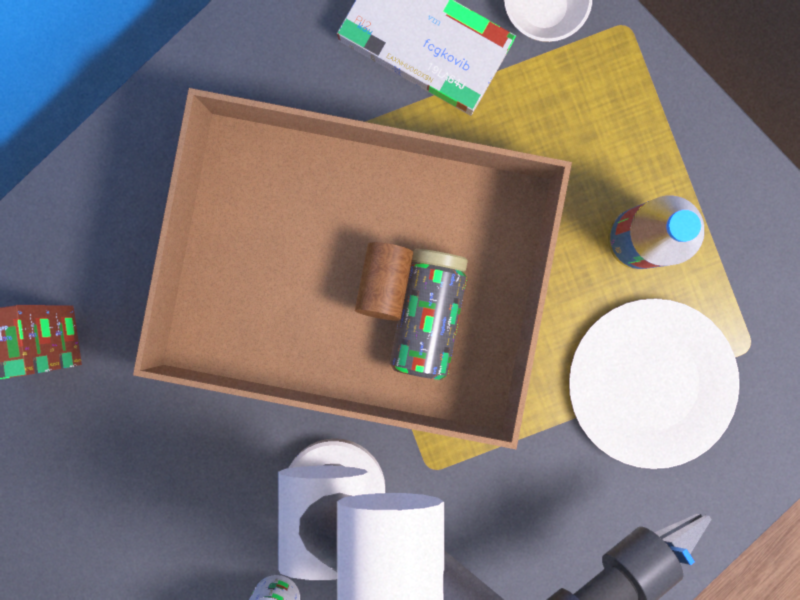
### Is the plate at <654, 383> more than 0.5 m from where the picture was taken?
Yes.

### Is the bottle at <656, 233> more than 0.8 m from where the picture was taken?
Yes.

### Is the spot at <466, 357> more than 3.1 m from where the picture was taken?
No.

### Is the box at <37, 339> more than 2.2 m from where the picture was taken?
No.

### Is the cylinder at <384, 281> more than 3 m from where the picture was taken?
No.

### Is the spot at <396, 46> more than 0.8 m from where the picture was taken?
Yes.

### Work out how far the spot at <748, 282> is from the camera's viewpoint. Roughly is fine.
Around 1.3 m.

